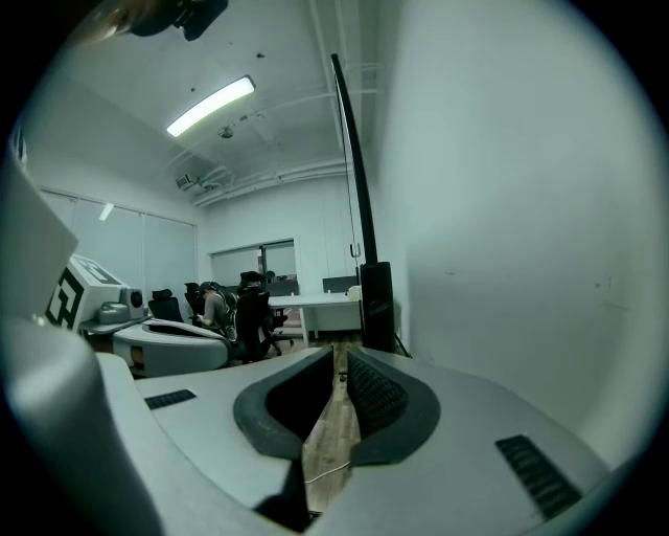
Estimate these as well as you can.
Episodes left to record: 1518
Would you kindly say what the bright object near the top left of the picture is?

It is a ceiling light that is switched on.

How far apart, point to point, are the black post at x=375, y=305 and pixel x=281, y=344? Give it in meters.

2.68

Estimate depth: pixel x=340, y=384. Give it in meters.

1.36

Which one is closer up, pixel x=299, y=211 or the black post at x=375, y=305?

black post at x=375, y=305

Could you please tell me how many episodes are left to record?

1518 episodes

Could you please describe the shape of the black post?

It is long, thin and upright, with a slight curve in this view.

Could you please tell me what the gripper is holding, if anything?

Nothing

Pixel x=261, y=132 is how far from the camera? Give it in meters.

2.03

